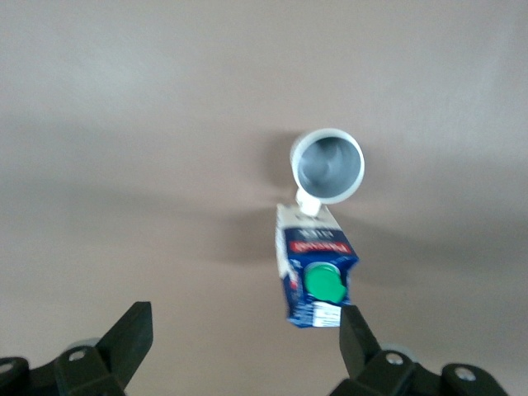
The gap between the jaw tips and the green cap is about 14.6 centimeters.
